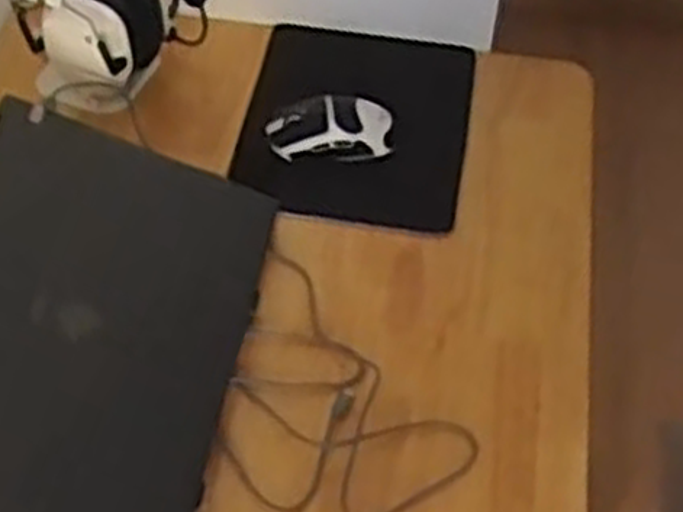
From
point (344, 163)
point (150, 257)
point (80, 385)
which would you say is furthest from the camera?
point (344, 163)

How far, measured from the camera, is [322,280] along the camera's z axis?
0.932 m

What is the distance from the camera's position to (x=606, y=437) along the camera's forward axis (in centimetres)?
155.4

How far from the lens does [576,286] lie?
3.086 feet

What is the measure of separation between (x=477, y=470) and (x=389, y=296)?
17.5 centimetres

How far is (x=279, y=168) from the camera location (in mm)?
1006

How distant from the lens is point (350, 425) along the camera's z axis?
85.9 centimetres

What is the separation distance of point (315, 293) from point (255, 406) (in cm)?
12.0

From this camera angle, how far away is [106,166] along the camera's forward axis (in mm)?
917

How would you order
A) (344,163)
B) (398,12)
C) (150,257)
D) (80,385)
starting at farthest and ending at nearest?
1. (398,12)
2. (344,163)
3. (150,257)
4. (80,385)

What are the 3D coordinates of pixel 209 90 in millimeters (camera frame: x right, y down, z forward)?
(-127, -158, 1062)

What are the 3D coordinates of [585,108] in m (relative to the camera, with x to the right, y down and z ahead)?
(0.237, -0.144, 1.089)

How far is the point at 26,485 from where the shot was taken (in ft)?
2.410

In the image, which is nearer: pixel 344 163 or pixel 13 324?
pixel 13 324

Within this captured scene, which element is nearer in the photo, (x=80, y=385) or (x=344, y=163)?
(x=80, y=385)

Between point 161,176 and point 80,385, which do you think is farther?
point 161,176

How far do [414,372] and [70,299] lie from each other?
27.6 centimetres

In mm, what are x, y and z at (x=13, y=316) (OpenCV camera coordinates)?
(-245, 45, 813)

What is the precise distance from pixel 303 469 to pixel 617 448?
2.800 feet

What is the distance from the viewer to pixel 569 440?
84.6cm

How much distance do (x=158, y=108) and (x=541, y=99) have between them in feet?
1.211

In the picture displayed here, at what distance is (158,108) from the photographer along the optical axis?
1.029 metres

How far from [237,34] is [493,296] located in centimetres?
39.5
